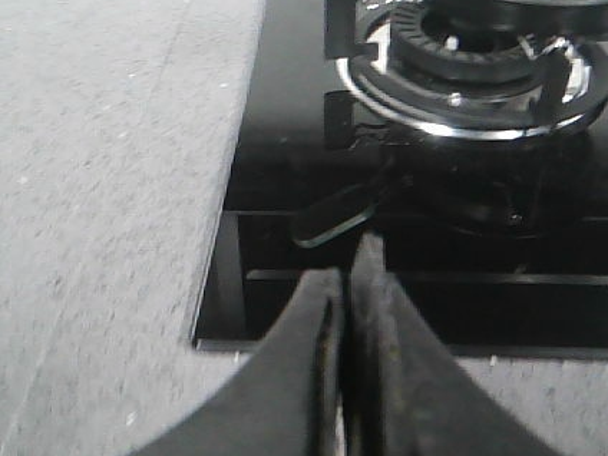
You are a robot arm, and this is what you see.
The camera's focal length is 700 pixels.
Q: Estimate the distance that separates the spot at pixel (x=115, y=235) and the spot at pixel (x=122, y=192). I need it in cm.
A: 3.3
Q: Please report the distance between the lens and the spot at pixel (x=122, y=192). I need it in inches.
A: 15.1
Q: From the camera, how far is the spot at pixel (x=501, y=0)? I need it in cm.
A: 35.3
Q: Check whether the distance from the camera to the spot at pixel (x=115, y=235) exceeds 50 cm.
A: No.
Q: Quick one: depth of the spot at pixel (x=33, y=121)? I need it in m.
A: 0.435
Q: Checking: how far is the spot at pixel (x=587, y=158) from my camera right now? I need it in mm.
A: 395
